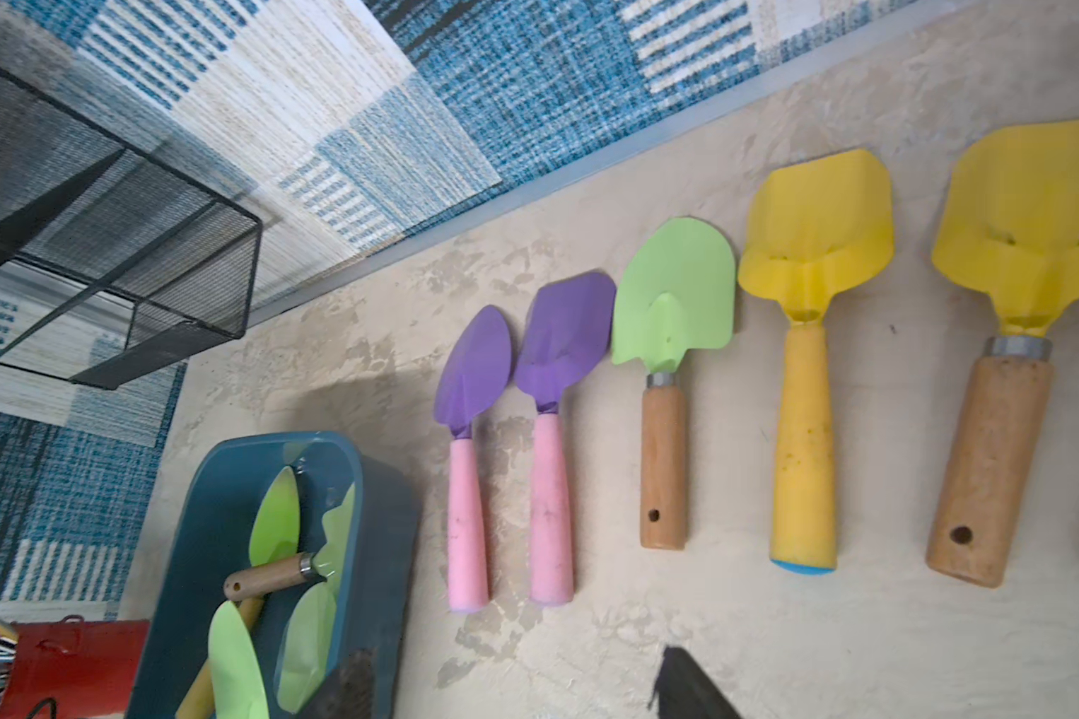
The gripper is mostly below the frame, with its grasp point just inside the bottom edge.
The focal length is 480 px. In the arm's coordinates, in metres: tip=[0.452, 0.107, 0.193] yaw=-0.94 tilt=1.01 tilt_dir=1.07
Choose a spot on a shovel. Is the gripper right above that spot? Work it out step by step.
Shovel: at (677, 288)
Where the gripper would land: (724, 657)
Error right in the image ≈ 0.007 m (measured parallel to the ground, though from here the point appears left of the landing spot)
Error up in the image ≈ 0.182 m
Image right, in the arm's axes = (cos(yaw), sin(yaw)) = (cos(-0.94), sin(-0.94)) = (0.590, -0.808)
Image up, in the arm's axes = (-sin(yaw), cos(yaw)) = (0.808, 0.590)
Move = error right * image right + error up * image up = 0.007 * (0.590, -0.808) + 0.182 * (0.808, 0.590) = (0.151, 0.102) m
Goal = tip + move = (0.452, 0.107) + (0.151, 0.102) = (0.603, 0.209) m
Distance to move = sqrt(0.151^2 + 0.102^2) = 0.182 m
Lined up (within 0.02 m)? 0.182 >= 0.02, so no
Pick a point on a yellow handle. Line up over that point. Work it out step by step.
Yellow handle: at (804, 459)
Where the gripper would land: (724, 657)
Error right in the image ≈ 0.051 m
Error up in the image ≈ 0.074 m
Image right, in the arm's axes = (cos(yaw), sin(yaw)) = (cos(-0.94), sin(-0.94)) = (0.590, -0.808)
Image up, in the arm's axes = (-sin(yaw), cos(yaw)) = (0.808, 0.590)
Move = error right * image right + error up * image up = 0.051 * (0.590, -0.808) + 0.074 * (0.808, 0.590) = (0.090, 0.002) m
Goal = tip + move = (0.452, 0.107) + (0.090, 0.002) = (0.542, 0.109) m
Distance to move = sqrt(0.090^2 + 0.002^2) = 0.090 m
Lined up before moving (within 0.02 m)? 0.090 >= 0.02, so no
